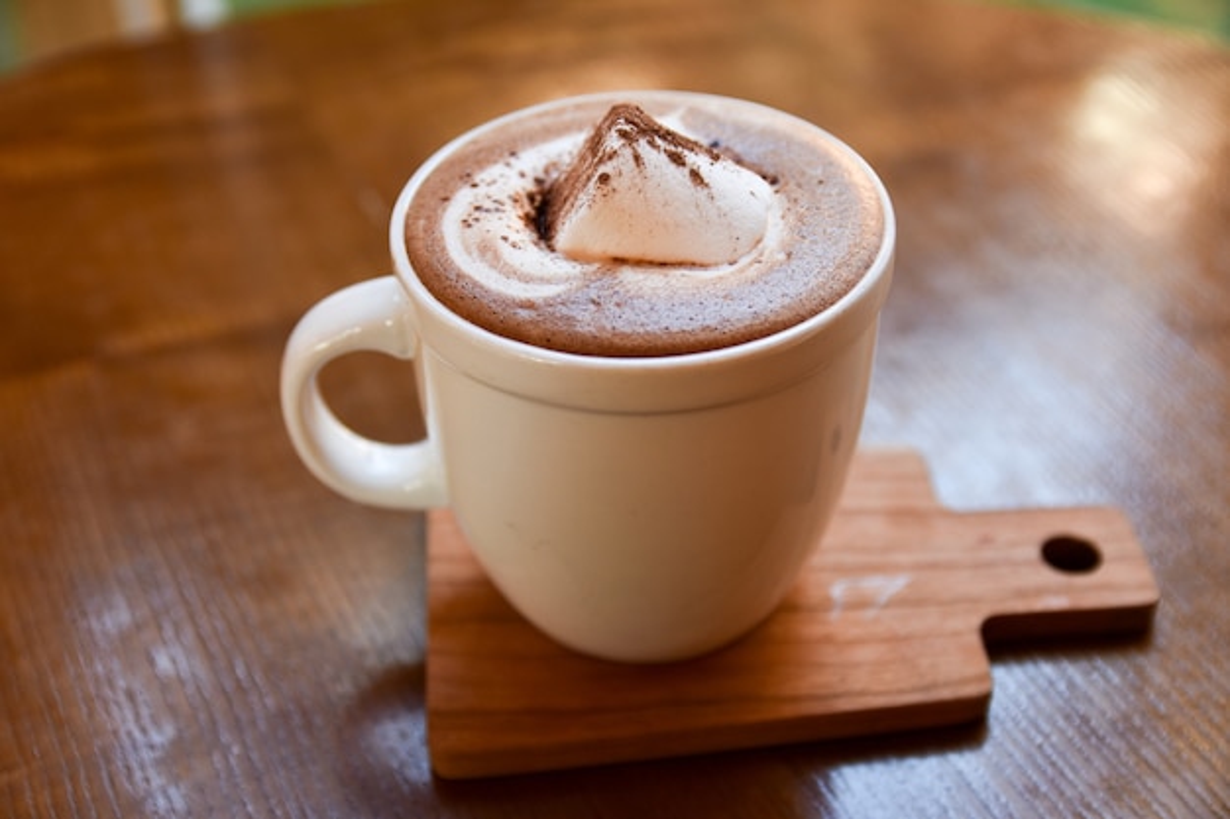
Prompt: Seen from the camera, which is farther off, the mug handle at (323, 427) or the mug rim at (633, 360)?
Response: The mug handle is more distant.

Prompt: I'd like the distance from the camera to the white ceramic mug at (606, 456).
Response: 33.7 centimeters, roughly.

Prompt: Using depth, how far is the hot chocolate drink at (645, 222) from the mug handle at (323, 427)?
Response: About 8.2 centimeters apart.

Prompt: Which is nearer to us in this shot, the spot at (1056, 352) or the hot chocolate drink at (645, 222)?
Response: the hot chocolate drink at (645, 222)

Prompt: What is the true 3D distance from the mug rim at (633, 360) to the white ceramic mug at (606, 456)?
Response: My estimate is 2.0 centimeters.

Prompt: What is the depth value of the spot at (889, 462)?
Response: It's 42.5 centimeters away.

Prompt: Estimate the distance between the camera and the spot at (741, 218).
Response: About 35.5 centimeters from the camera.

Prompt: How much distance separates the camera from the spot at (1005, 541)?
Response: Roughly 40.5 centimeters from the viewpoint.

